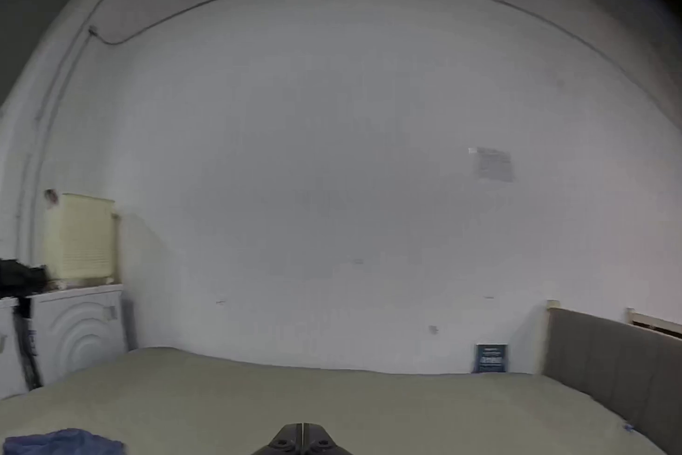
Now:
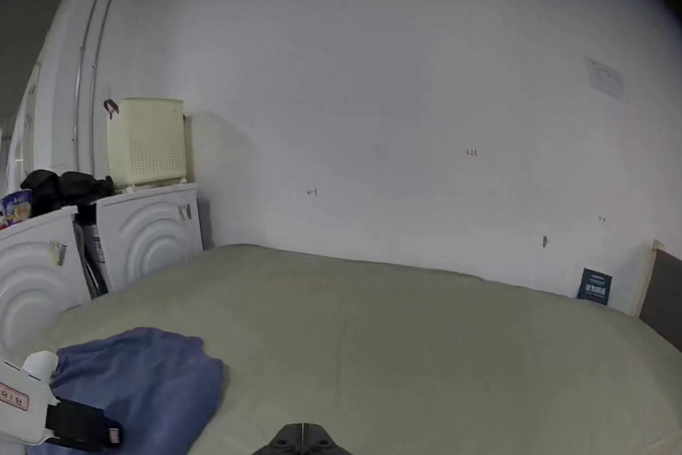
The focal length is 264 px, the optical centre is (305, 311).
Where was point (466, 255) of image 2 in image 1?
[359, 351]
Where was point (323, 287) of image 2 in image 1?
[225, 395]
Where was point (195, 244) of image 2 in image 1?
[119, 345]
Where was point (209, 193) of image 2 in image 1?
[133, 295]
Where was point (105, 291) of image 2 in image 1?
[38, 384]
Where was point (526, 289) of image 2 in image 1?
[417, 373]
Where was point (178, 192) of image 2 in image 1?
[104, 293]
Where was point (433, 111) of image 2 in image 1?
[326, 225]
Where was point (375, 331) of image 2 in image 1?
[261, 435]
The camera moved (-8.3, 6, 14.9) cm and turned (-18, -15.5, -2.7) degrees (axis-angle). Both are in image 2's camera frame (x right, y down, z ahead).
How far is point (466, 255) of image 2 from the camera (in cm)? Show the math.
In image 1: (359, 351)
Lens distortion: too large to triangulate
Estimated depth ≈ 87.6 cm
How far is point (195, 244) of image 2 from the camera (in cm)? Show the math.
In image 1: (119, 345)
Lens distortion: too large to triangulate
Estimated depth ≈ 125.7 cm
